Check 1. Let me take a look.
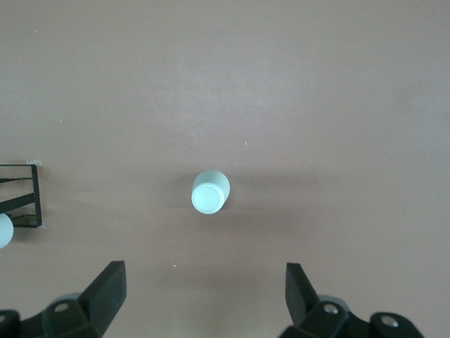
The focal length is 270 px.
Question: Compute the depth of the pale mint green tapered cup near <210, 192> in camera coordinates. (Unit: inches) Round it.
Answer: Roughly 18 inches

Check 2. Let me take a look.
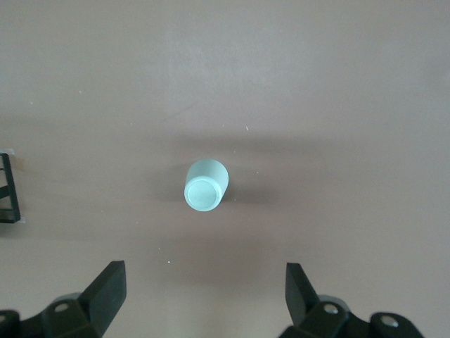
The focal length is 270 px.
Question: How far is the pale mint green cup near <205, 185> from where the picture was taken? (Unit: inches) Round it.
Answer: Roughly 16 inches

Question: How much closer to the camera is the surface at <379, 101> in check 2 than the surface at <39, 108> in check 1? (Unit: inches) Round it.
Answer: 3 inches

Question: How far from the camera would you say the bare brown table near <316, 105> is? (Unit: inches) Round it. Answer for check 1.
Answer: Roughly 21 inches

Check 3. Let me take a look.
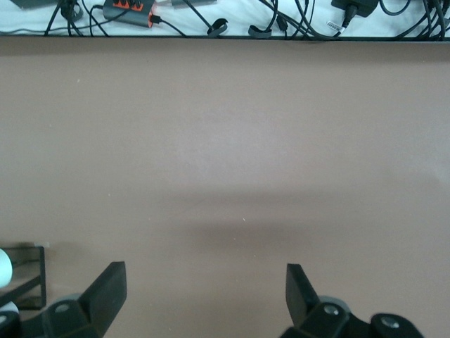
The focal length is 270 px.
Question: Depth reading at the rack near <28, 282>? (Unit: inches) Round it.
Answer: Roughly 21 inches

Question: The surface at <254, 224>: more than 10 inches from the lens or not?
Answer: Yes

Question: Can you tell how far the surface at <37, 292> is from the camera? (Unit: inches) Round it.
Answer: Roughly 22 inches

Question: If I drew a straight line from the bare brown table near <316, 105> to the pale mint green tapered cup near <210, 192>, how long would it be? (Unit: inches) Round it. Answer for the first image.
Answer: Roughly 10 inches

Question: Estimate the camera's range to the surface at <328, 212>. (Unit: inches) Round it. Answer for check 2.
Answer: Roughly 20 inches

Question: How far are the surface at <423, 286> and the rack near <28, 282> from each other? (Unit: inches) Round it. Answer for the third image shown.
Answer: Roughly 32 inches

